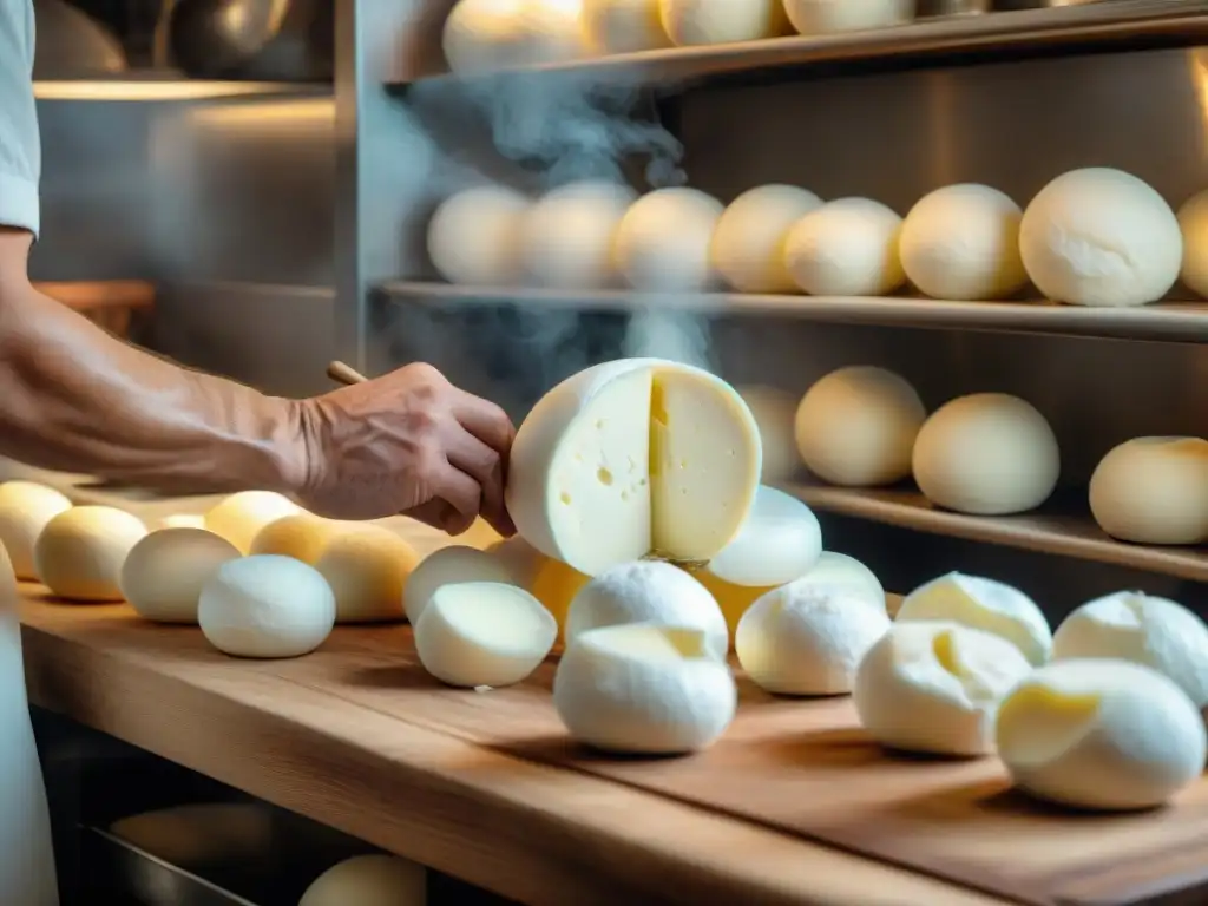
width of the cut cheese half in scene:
0.5 ft
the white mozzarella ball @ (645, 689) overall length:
0.3 ft
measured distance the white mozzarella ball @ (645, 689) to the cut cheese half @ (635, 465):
1.0 ft
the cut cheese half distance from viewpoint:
5.0 ft
